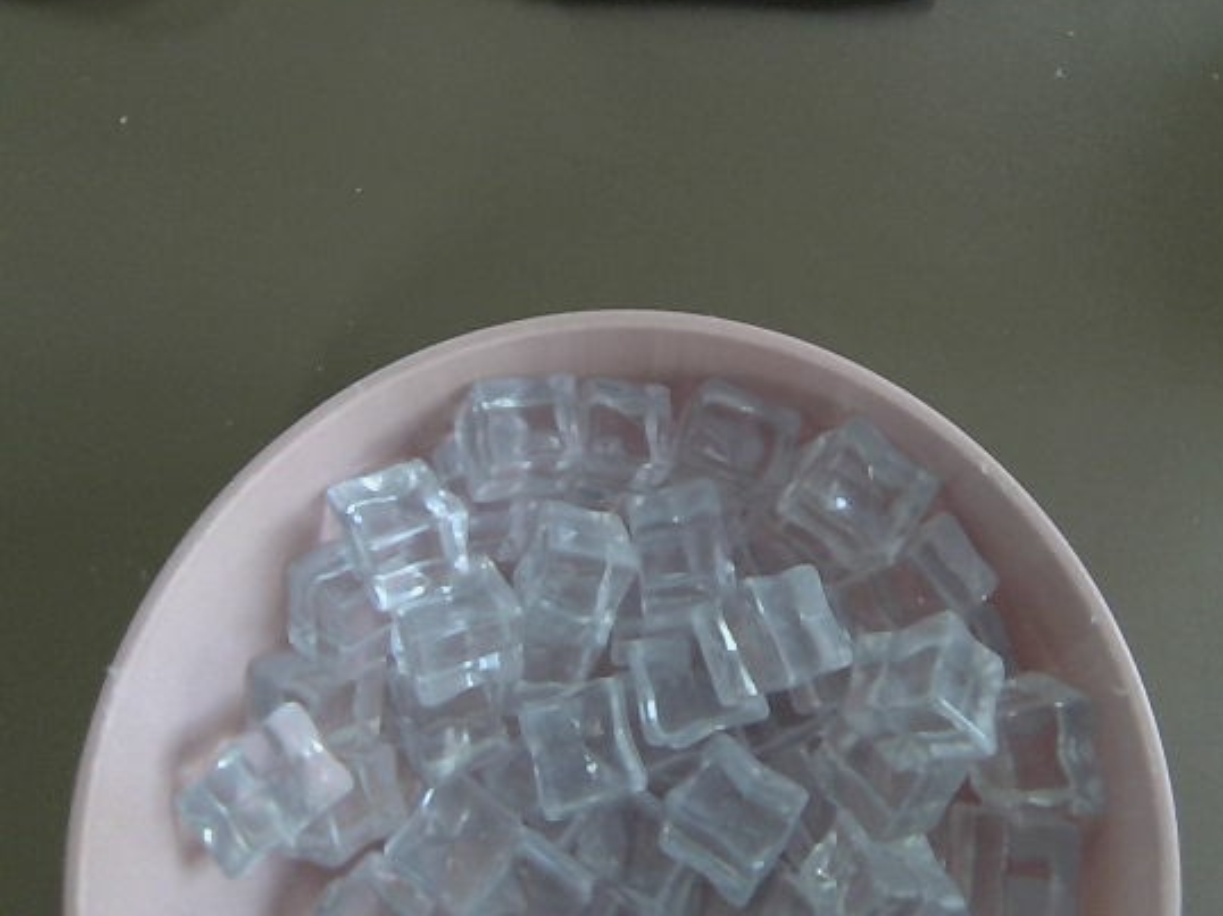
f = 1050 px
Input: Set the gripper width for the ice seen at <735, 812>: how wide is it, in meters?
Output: 0.025 m
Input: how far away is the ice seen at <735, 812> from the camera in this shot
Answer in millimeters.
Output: 229 mm
